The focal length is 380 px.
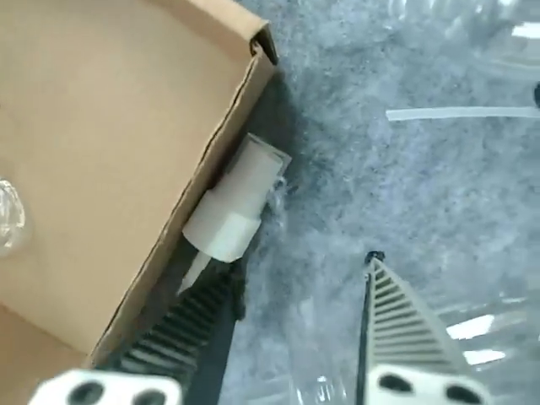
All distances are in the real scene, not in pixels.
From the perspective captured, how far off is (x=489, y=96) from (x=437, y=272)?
0.060m

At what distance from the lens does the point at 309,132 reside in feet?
0.424

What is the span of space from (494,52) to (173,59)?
10.1 centimetres

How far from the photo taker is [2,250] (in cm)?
16.4

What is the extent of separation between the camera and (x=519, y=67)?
0.113 meters

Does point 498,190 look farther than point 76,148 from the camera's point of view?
No

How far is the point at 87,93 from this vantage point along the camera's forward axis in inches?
5.48

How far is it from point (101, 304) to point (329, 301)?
0.096 metres

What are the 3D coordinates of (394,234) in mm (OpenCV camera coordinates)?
(43, 11, 133)

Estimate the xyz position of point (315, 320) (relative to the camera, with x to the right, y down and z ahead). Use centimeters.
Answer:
(1.8, 4.6, 14.8)

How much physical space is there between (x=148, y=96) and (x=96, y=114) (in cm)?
2.2

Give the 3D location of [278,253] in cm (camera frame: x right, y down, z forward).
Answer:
(0.3, 1.9, 14.3)

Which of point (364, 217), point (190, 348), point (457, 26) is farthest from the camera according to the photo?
point (364, 217)

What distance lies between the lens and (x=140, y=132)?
139mm

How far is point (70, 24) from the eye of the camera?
134mm

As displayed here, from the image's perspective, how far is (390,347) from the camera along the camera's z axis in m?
0.085

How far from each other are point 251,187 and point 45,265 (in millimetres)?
102

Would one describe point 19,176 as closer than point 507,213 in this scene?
No

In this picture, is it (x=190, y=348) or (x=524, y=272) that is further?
(x=524, y=272)

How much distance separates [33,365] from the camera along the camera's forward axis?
0.474 feet

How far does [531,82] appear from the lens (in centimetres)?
11.3

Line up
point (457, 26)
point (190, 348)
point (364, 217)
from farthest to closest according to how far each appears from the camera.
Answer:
point (364, 217)
point (457, 26)
point (190, 348)
